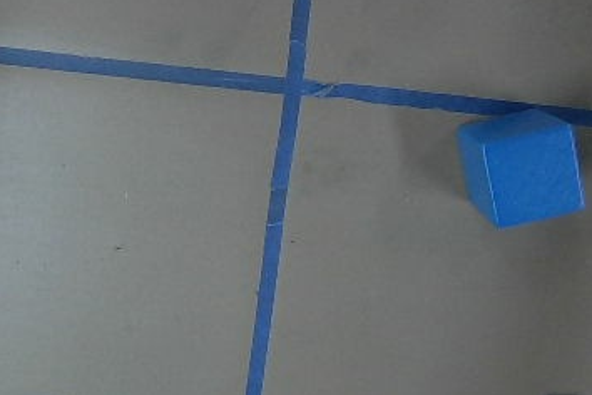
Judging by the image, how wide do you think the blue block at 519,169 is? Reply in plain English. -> Edge to edge, the blue block at 519,169 spans 2.6 in.
